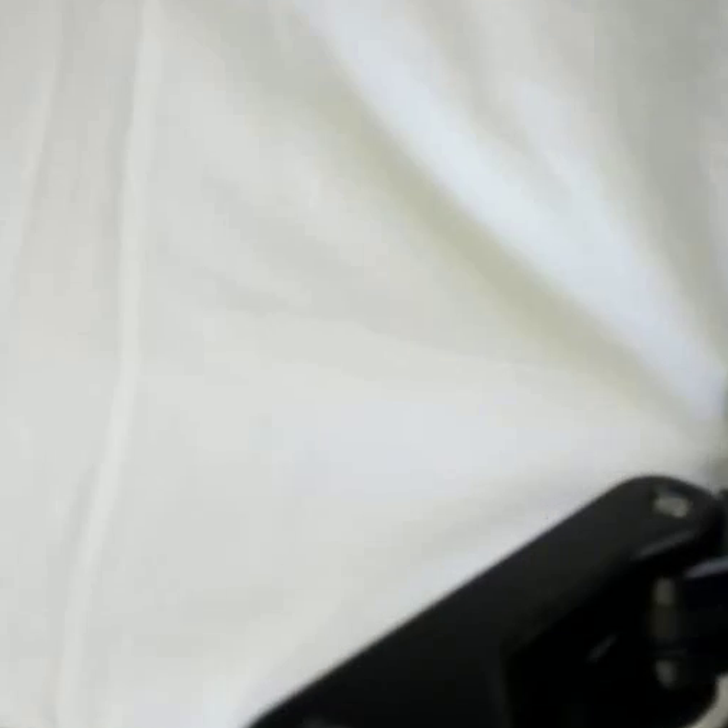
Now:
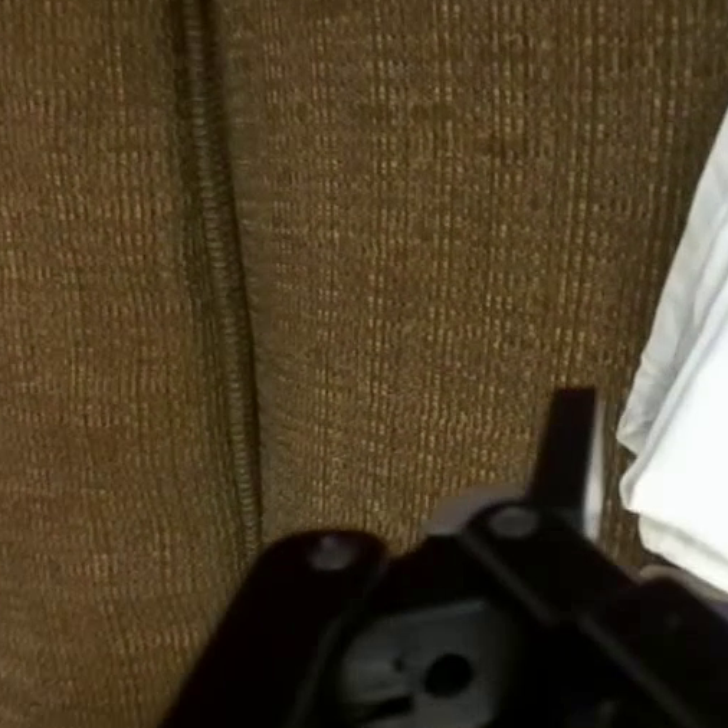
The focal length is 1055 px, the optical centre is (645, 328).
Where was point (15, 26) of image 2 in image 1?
out of view
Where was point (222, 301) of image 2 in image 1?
out of view
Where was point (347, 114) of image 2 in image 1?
out of view
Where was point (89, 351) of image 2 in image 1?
out of view
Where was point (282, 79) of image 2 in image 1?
out of view
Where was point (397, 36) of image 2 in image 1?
out of view
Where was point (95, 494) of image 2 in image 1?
out of view
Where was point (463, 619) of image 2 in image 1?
on the gripper
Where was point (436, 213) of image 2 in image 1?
out of view
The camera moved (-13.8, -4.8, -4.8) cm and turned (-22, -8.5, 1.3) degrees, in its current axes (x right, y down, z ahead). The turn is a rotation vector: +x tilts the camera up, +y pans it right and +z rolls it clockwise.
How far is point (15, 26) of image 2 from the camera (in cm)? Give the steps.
Same point in image 1: out of view, so can't triangulate
Depth ≈ 34.3 cm
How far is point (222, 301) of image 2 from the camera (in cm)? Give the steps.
Same point in image 1: out of view, so can't triangulate
Depth ≈ 34.8 cm
